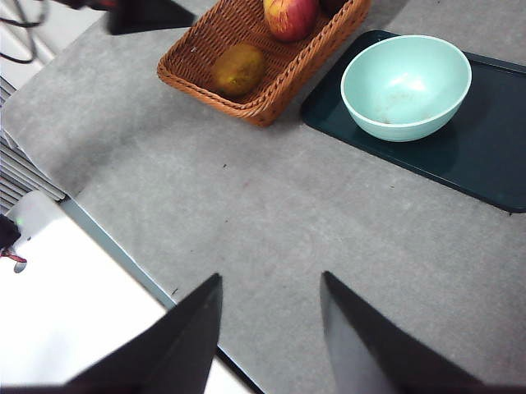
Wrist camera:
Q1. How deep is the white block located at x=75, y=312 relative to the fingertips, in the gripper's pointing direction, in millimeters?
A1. 234 millimeters in the pointing direction.

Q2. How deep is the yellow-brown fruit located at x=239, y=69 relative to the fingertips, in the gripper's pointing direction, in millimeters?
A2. 376 millimeters in the pointing direction.

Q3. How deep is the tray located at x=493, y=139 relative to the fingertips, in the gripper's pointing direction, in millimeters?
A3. 256 millimeters in the pointing direction.

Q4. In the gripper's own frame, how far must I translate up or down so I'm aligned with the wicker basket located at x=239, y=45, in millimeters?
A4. Move 80 millimeters up.

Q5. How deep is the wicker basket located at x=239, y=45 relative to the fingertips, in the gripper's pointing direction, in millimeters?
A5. 397 millimeters in the pointing direction.

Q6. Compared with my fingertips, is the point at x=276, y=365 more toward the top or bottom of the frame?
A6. The point at x=276, y=365 is nearer the bottom of the frame than the fingertips.

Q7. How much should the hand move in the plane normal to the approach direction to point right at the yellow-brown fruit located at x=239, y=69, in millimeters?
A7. The in-plane displacement from the gripper axis to the yellow-brown fruit located at x=239, y=69 amounts to 37 millimeters to the left and 53 millimeters up.

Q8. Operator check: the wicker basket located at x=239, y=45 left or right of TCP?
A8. Left!

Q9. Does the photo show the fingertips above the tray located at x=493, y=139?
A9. No.

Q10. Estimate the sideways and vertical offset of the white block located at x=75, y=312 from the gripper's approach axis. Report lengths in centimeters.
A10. Go 21.5 centimeters to the left and 19.7 centimeters down.

